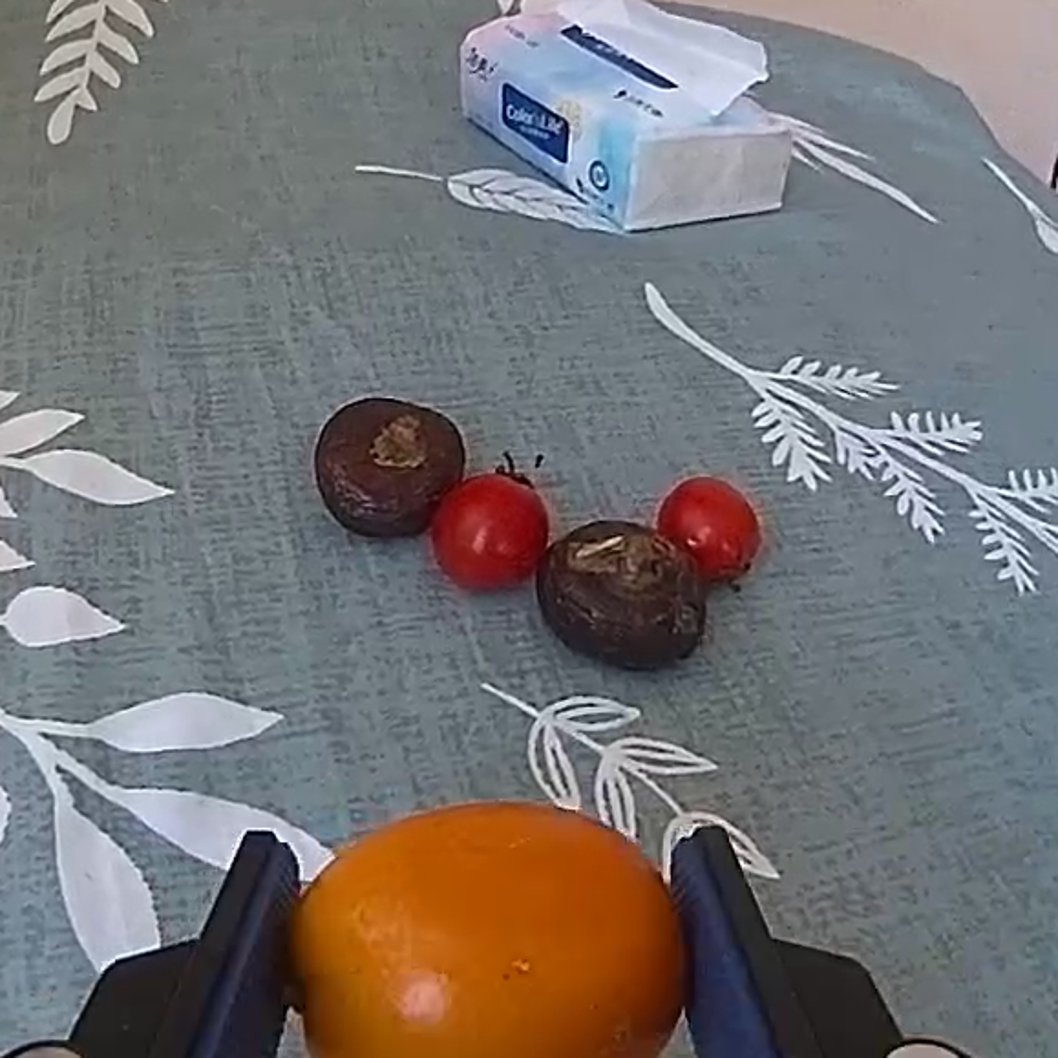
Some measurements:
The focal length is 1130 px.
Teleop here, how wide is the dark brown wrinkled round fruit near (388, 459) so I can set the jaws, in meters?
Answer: 0.038 m
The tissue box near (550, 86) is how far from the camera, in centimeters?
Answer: 42.3 cm
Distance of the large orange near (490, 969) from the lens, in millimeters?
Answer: 97 mm
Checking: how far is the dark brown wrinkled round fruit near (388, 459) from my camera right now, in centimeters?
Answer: 28.0 cm
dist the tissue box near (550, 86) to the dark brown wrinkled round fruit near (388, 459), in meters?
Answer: 0.226 m
